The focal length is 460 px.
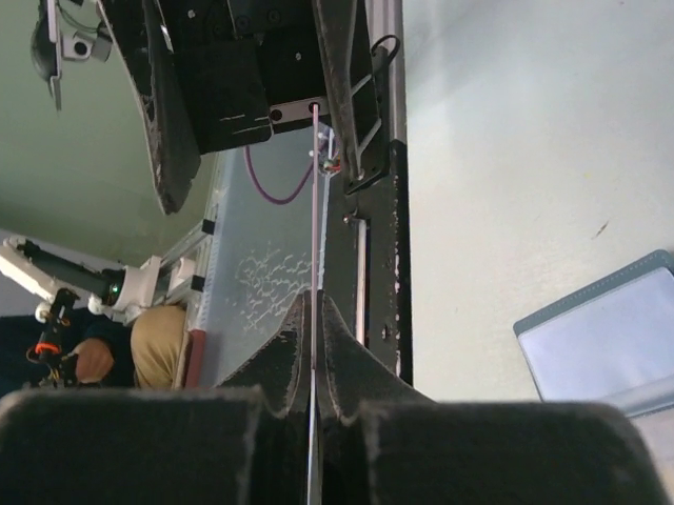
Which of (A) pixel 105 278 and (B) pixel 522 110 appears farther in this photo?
(A) pixel 105 278

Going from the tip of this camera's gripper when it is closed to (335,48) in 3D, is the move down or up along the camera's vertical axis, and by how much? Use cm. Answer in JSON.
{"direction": "up", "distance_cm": 9.5}

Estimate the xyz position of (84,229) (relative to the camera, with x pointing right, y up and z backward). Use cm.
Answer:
(-109.2, 9.8, -191.2)

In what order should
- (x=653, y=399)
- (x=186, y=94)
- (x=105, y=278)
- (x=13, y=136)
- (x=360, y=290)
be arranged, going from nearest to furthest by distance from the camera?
(x=186, y=94)
(x=653, y=399)
(x=360, y=290)
(x=105, y=278)
(x=13, y=136)

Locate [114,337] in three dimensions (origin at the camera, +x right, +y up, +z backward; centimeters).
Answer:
(-46.2, -17.6, -92.0)

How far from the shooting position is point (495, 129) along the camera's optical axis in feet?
1.32

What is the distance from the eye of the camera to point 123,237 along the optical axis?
1980 mm

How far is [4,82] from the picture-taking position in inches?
53.23

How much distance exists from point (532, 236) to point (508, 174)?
0.06 m

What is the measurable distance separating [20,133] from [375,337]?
1.62 metres

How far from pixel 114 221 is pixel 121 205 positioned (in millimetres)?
114

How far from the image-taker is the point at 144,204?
1834 millimetres

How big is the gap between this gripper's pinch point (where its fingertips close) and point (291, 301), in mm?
435

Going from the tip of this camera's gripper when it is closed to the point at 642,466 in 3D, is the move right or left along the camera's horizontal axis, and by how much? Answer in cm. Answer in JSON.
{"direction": "right", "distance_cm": 2.8}

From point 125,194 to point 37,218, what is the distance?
419 mm

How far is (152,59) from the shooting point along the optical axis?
6.89 inches

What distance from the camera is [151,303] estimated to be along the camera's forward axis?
1.05 m

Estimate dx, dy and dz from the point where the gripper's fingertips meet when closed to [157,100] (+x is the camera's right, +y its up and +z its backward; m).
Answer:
(-0.061, 0.075, -0.020)

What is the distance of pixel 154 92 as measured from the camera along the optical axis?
17.0cm

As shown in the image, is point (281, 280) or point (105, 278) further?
point (105, 278)

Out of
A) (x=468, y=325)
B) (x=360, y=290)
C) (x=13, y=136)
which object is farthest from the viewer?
(x=13, y=136)

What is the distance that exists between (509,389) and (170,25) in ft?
0.99

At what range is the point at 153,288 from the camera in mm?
1068

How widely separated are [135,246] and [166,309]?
4.197 feet

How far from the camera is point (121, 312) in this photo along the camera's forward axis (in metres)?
1.06

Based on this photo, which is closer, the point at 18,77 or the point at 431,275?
the point at 431,275

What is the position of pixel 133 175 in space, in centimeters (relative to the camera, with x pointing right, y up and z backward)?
(-78.2, 29.7, -170.4)
